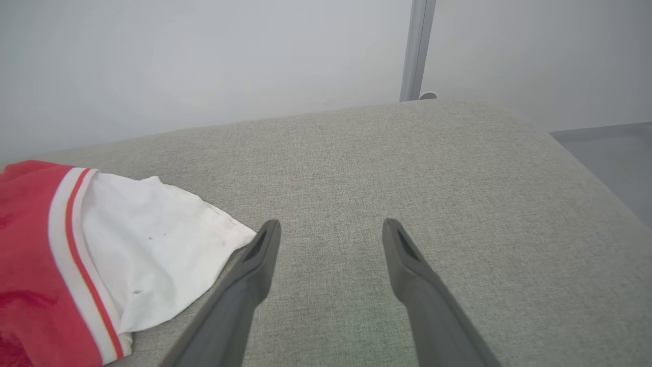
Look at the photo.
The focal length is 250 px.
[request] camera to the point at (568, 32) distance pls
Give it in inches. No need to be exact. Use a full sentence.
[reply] The z-distance from the camera to the point at (568, 32) is 20 inches.
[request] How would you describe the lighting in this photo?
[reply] The lighting is soft and even, without harsh shadows.
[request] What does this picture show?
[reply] Two dark gripper fingers are over a grey fabric-like surface with a red and white cloth at the left and pale panels behind.
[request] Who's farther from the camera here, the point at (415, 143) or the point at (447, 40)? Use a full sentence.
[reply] As for the point at (415, 143) and the point at (447, 40), the farther away is the point at (447, 40).
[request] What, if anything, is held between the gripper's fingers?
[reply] Nothing
